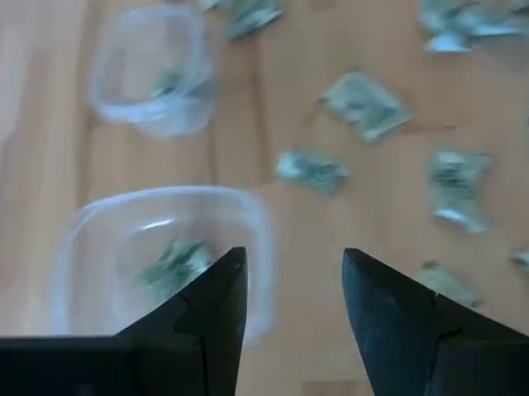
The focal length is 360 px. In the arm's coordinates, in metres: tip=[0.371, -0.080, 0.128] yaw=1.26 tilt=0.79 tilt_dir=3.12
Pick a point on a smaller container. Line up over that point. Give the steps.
Smaller container: pixel (153, 83)
Going straight down, the gripper lands at: (336, 306)
Gap right in the image: about -0.142 m
Gap up in the image: about 0.194 m
Image right, in the arm's axes = (cos(yaw), sin(yaw)) = (cos(1.26), sin(1.26)) = (0.306, 0.952)
Image up, in the arm's axes = (-sin(yaw), cos(yaw)) = (-0.952, 0.306)
Move = gap right * image right + gap up * image up = -0.142 * (0.306, 0.952) + 0.194 * (-0.952, 0.306) = (-0.228, -0.076) m
Goal = tip + move = (0.371, -0.080) + (-0.228, -0.076) = (0.143, -0.156) m
Distance to move = sqrt((-0.228)^2 + (-0.076)^2) = 0.240 m
Already lined up (within 0.02 m)? 0.240 >= 0.02, so no
